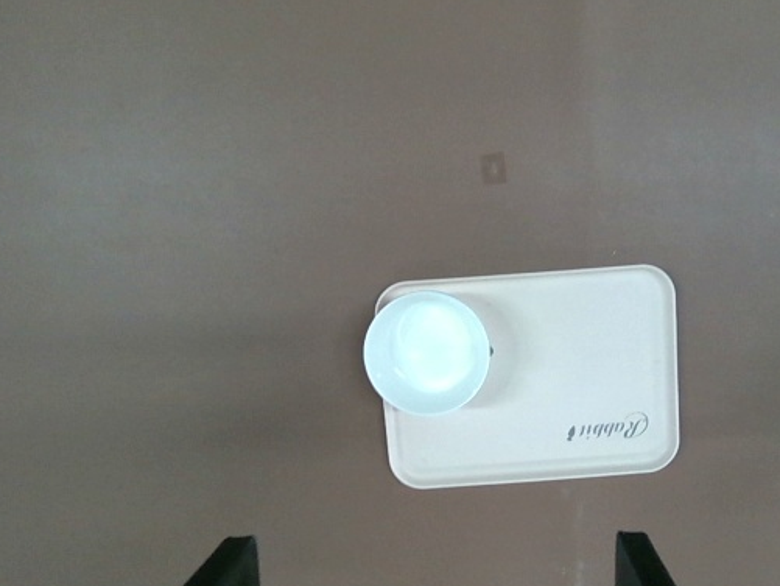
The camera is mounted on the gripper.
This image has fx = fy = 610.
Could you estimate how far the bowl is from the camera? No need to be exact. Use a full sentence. The distance between the lens and the bowl is 610 mm.
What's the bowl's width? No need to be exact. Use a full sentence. A grasp on the bowl requires a jaw opening of about 120 mm.
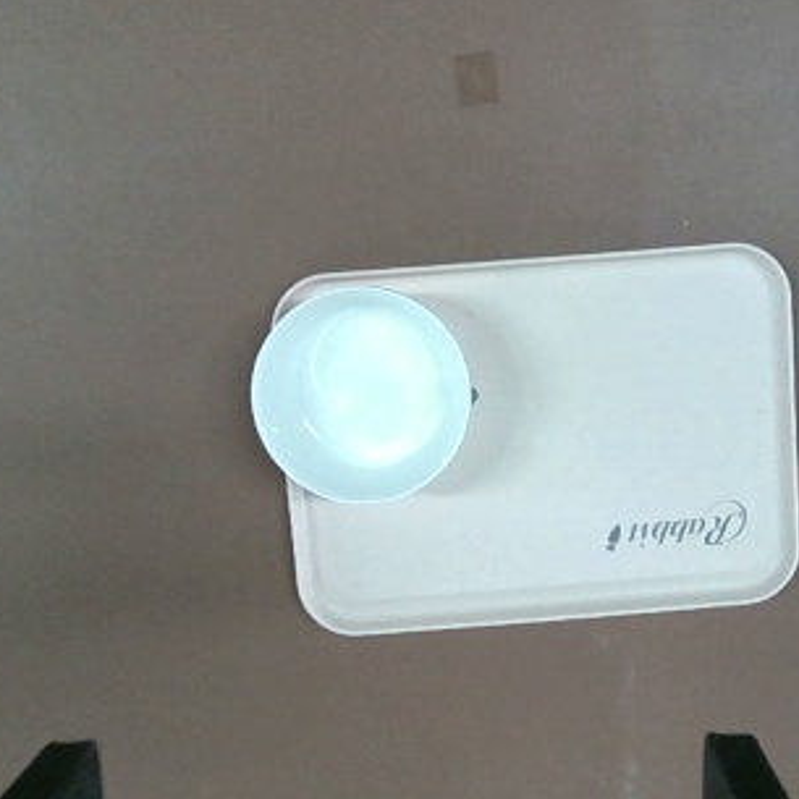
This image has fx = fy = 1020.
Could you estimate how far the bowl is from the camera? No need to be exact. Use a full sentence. The distance between the lens and the bowl is 589 mm.
